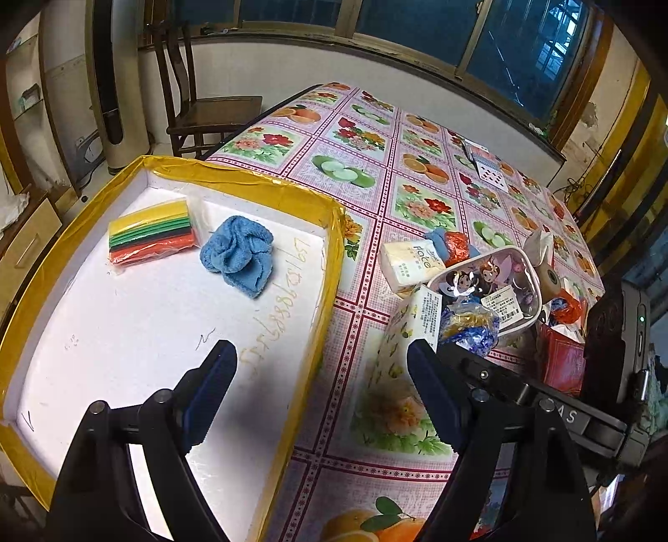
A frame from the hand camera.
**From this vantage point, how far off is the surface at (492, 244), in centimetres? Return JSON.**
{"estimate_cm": 30.7}

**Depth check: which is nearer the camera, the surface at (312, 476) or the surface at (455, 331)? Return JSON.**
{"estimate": "surface at (312, 476)"}

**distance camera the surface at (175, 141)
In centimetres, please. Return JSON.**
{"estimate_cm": 90.2}

